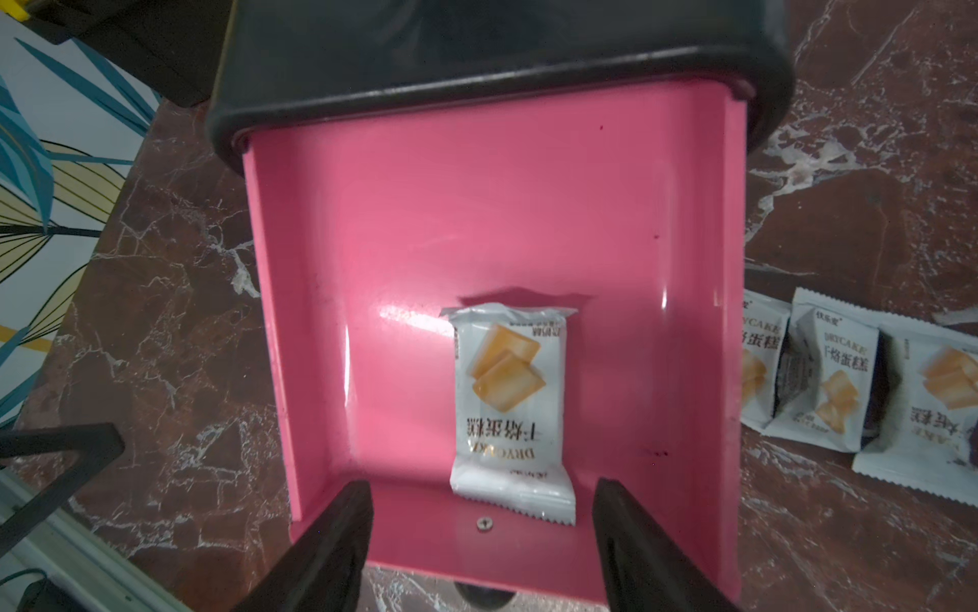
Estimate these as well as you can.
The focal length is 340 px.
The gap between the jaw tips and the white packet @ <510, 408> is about 5 cm.
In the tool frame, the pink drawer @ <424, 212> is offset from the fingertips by 3 cm to the left, 5 cm up and 9 cm forward.
